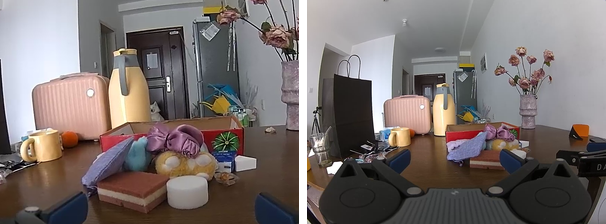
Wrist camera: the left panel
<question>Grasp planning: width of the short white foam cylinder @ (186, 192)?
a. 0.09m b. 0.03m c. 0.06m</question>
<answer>c.</answer>
